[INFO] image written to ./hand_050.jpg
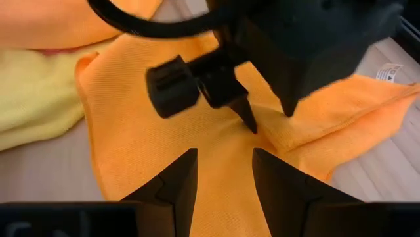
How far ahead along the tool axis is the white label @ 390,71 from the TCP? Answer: The white label @ 390,71: 209 mm.
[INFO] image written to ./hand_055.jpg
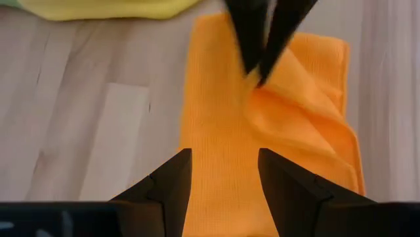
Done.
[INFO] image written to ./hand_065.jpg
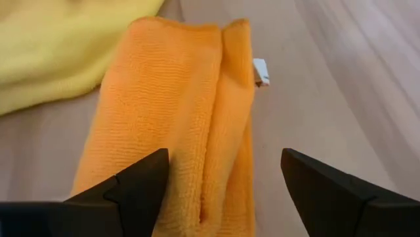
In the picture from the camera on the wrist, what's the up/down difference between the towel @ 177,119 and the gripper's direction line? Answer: The towel @ 177,119 is 11 mm up.
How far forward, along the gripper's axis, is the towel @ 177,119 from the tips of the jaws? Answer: I'd say 23 mm.
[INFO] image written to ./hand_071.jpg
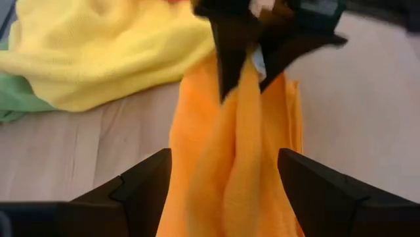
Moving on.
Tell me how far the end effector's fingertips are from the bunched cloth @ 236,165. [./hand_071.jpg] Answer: Around 7 mm to the bunched cloth @ 236,165.
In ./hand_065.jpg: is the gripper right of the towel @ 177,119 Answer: yep
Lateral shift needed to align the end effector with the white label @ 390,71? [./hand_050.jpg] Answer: For the white label @ 390,71: 248 mm to the right.
